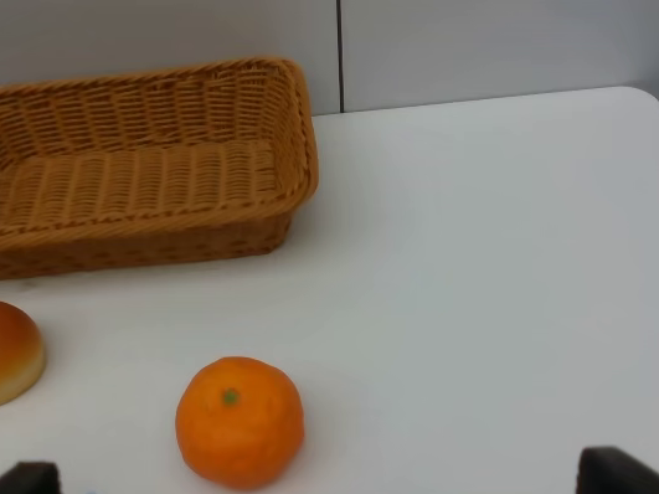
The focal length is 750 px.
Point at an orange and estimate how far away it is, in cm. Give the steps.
Pixel: (240, 427)
Opposite edges: (212, 480), (269, 365)
Size in pixels = √((269 - 212)² + (480 - 365)²) = 128 px
Physical size ≈ 7.0 cm
Distance = focal length × physical size / size in pixels = 750 × 7.0 / 128 = 41.0 cm
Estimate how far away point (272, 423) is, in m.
0.40
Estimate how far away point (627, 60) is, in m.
0.64
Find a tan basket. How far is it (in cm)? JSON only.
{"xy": [179, 164], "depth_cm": 62.3}
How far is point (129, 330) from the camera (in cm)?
51.4
